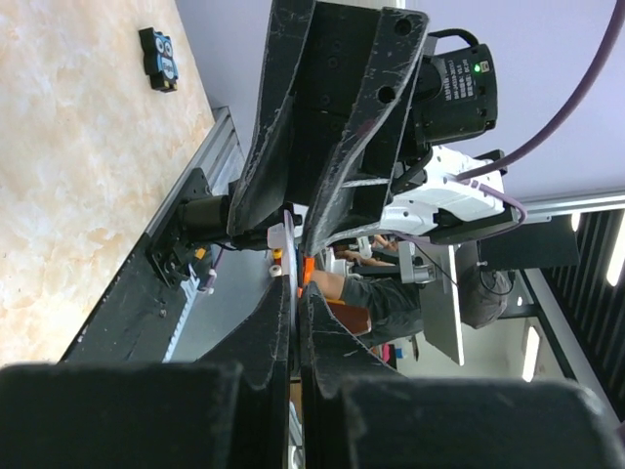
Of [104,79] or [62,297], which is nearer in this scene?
[62,297]

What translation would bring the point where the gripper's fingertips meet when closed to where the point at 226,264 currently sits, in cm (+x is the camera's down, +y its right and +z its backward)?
(2.9, -13.4, -53.2)

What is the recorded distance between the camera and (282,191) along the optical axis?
218 mm

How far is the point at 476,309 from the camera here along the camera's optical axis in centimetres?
102.6

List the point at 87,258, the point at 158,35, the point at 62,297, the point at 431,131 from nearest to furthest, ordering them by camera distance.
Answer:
the point at 431,131 < the point at 62,297 < the point at 87,258 < the point at 158,35

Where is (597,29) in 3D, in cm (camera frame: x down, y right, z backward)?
(-30.8, 42.8, -64.8)

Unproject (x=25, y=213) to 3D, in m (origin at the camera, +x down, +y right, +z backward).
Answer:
(-0.016, -0.216, -0.307)

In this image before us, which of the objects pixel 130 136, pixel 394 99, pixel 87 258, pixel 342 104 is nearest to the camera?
pixel 394 99

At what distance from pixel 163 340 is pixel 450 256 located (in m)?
0.723

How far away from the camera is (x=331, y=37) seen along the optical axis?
202mm

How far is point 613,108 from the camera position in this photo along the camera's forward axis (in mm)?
725

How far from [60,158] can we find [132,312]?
164mm

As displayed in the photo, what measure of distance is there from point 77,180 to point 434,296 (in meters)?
0.913

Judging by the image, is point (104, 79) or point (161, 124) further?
point (161, 124)

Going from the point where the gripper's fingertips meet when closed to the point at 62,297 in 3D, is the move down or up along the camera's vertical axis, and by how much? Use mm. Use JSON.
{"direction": "down", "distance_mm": 32}

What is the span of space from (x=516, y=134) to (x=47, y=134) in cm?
73.8

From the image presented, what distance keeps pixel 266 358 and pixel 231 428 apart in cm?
4.7

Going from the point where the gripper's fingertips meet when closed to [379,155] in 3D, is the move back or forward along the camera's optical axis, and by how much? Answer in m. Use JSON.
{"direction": "forward", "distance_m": 0.061}

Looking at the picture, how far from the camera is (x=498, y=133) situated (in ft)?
2.538

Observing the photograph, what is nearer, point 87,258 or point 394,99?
point 394,99

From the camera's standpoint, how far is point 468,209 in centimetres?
48.7

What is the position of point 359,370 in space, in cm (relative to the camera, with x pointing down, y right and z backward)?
(2.5, 0.9, -7.7)

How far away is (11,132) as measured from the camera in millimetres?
301

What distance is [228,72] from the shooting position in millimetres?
726

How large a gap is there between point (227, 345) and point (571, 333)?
4442 mm

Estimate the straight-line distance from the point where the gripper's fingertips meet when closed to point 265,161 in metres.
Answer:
0.056

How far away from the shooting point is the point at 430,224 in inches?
21.24
